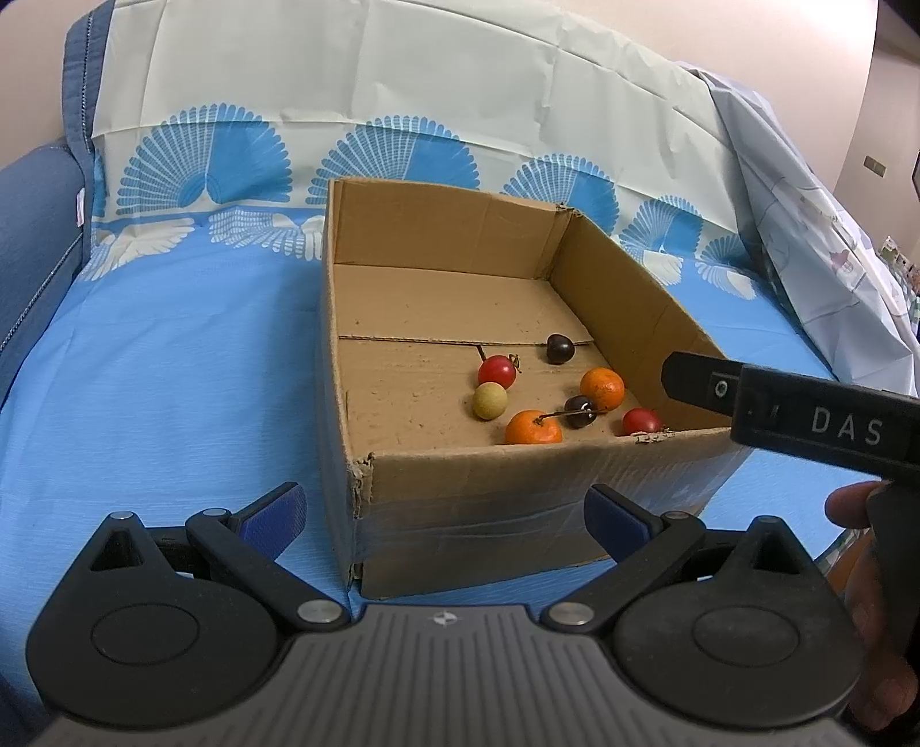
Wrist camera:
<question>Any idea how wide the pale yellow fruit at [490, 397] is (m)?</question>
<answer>0.027 m.</answer>
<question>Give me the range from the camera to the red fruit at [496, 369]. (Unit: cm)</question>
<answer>34.8 cm.</answer>
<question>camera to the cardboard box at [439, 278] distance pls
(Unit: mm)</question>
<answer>475 mm.</answer>
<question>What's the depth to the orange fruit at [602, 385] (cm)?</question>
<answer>34.2 cm.</answer>
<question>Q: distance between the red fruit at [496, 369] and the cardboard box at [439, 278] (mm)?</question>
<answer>174 mm.</answer>
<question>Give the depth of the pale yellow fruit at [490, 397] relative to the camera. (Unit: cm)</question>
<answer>32.2 cm.</answer>
